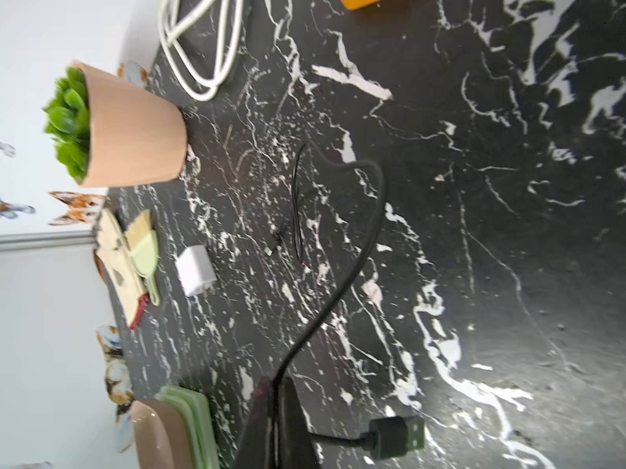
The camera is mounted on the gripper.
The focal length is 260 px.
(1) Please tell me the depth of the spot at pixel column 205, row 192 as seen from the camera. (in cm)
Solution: 34.6 centimeters
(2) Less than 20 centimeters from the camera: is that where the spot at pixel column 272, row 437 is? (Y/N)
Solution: Y
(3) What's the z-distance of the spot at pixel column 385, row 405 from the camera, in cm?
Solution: 22.6 centimeters
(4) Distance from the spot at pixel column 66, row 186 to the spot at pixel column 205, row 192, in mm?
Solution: 472 millimeters
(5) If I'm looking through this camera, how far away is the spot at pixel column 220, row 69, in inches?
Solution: 11.8 inches
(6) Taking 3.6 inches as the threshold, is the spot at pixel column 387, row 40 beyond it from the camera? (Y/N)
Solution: Y
